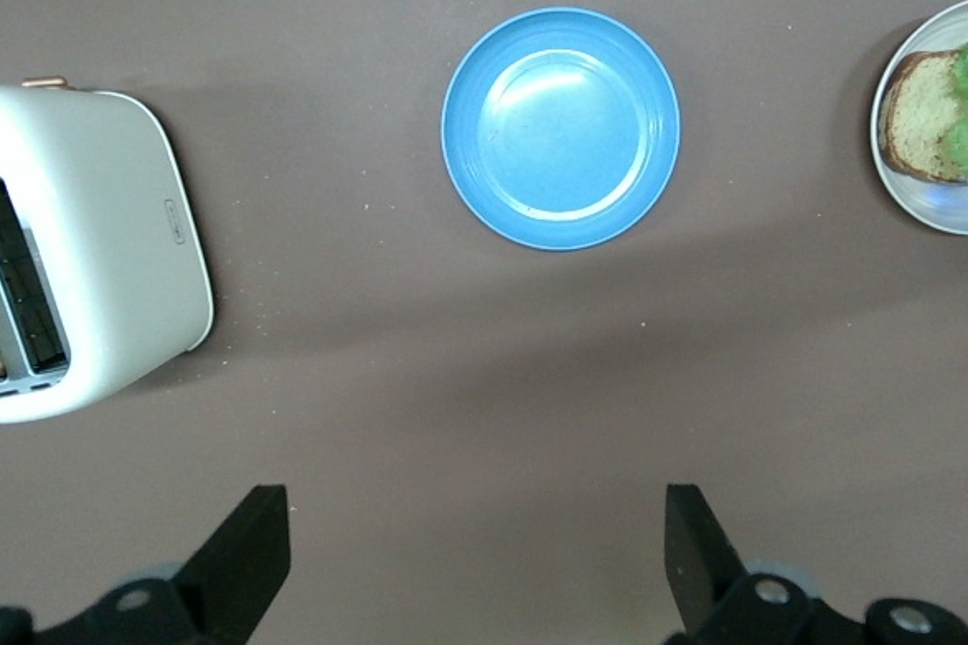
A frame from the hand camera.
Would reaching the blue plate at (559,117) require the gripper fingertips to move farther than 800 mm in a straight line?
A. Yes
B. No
B.
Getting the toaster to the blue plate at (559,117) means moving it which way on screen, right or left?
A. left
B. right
B.
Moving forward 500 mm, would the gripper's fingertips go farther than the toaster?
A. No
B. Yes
B.
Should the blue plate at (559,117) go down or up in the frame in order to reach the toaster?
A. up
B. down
B.
